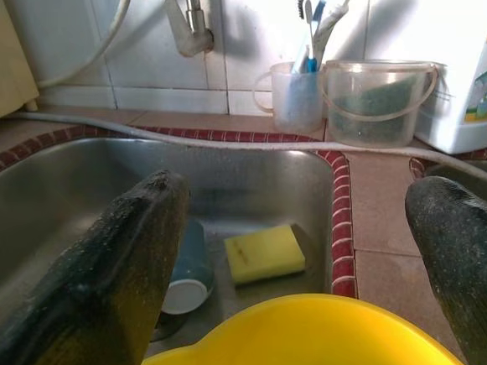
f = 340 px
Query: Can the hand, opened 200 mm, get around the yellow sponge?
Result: Yes.
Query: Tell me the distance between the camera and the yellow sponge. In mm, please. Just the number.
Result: 431
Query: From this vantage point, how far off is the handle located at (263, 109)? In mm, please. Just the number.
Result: 493
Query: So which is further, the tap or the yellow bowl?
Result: tap
